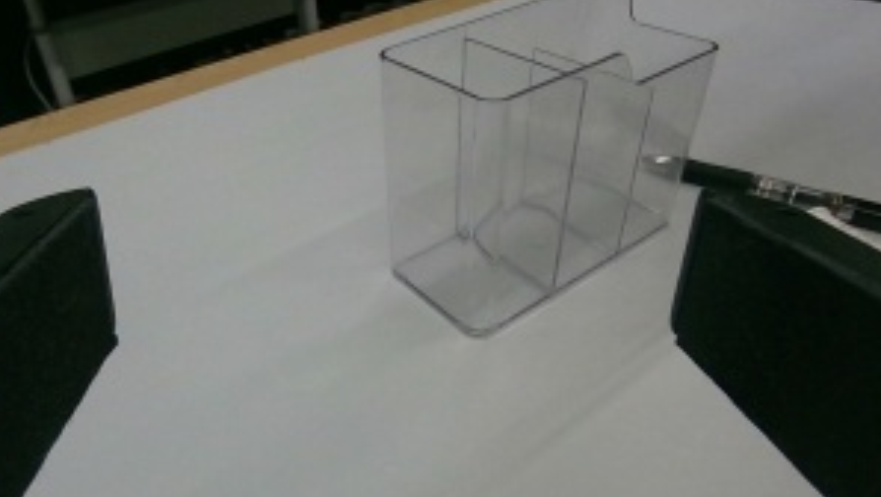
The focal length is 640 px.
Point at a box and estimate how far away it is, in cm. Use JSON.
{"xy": [542, 173], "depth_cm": 22.6}
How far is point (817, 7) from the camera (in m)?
0.525
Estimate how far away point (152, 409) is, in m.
0.243
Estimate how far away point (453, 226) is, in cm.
24.0
